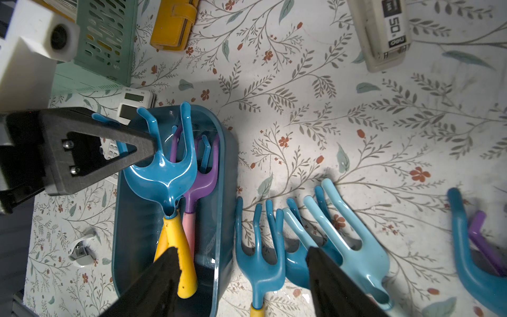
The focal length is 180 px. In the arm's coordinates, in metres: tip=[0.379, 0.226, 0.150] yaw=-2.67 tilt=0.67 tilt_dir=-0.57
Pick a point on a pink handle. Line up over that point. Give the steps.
Pink handle: pixel (189, 218)
Spot straight below the gripper: (286, 212)
Offset right in the picture ≈ -0.129 m
Offset up in the picture ≈ -0.015 m
Picture right, in the arm's axes = (cos(yaw), sin(yaw)) = (cos(-2.67), sin(-2.67)) = (-0.891, -0.454)
Picture up, in the arm's axes = (-sin(yaw), cos(yaw)) = (0.454, -0.891)
Move = offset right × picture right + offset up × picture up = -0.129 × (-0.891, -0.454) + (-0.015) × (0.454, -0.891) = (0.108, 0.072) m
Goal = tip + move = (0.379, 0.226) + (0.108, 0.072) = (0.487, 0.298) m
Distance to move = √(0.108² + 0.072²) = 0.130 m
Lined up before the move (within 0.02 m)? 0.130 ≥ 0.02, so no
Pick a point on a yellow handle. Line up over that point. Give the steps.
Yellow handle: pixel (173, 238)
Spot straight below the gripper: (286, 212)
Offset right in the picture ≈ -0.115 m
Offset up in the picture ≈ -0.025 m
Picture right, in the arm's axes = (cos(yaw), sin(yaw)) = (cos(-2.67), sin(-2.67)) = (-0.891, -0.454)
Picture up, in the arm's axes = (-sin(yaw), cos(yaw)) = (0.454, -0.891)
Move = offset right × picture right + offset up × picture up = -0.115 × (-0.891, -0.454) + (-0.025) × (0.454, -0.891) = (0.091, 0.074) m
Goal = tip + move = (0.379, 0.226) + (0.091, 0.074) = (0.470, 0.300) m
Distance to move = √(0.091² + 0.074²) = 0.117 m
Lined up before the move (within 0.02 m)? 0.117 ≥ 0.02, so no
